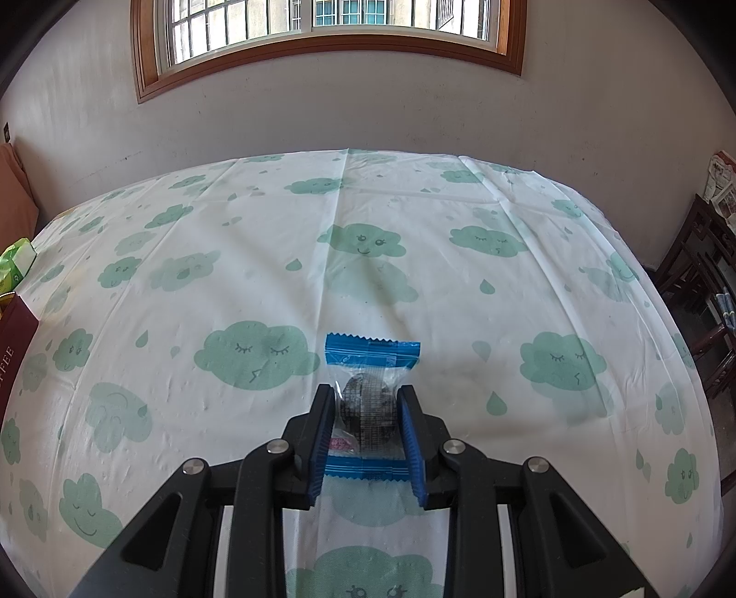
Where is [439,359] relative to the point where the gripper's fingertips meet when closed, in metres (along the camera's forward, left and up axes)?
(0.015, -0.040, 0.014)

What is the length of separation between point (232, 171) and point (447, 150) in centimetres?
85.6

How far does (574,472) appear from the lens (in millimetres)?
97

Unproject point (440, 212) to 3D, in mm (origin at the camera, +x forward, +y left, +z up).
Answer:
(246, -74, 99)

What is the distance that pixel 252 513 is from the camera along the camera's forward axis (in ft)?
0.156

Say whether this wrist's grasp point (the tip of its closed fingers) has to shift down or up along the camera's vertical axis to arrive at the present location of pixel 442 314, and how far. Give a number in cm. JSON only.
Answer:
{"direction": "up", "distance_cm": 3.8}

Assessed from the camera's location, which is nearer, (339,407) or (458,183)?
(339,407)

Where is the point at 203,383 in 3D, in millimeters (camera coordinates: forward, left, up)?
(132, 86, -36)

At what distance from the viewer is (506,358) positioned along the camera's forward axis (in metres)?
0.144

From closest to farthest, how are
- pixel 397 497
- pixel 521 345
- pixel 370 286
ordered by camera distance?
pixel 397 497, pixel 521 345, pixel 370 286

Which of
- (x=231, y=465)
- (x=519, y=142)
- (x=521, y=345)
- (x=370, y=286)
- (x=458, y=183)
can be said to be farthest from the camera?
(x=519, y=142)

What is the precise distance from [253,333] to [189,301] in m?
0.064

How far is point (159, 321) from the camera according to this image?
15.9 cm

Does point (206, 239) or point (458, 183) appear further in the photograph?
point (458, 183)

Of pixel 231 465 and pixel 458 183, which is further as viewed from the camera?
pixel 458 183

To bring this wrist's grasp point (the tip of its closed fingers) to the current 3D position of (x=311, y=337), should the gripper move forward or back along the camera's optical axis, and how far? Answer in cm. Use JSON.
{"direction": "forward", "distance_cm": 2.4}

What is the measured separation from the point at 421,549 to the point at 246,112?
1208mm

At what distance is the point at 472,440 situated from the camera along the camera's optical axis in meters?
0.115

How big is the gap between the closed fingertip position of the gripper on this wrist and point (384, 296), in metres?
0.067

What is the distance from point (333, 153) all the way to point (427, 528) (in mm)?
432

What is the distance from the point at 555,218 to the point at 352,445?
32.7cm

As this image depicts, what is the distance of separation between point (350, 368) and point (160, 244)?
241mm

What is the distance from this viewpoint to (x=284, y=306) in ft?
0.550

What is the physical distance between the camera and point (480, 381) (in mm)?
135

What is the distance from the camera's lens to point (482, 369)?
5.51 inches

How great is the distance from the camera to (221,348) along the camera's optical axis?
0.482 ft

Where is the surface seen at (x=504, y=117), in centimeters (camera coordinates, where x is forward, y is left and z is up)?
(75.2, -52.7, 74.3)
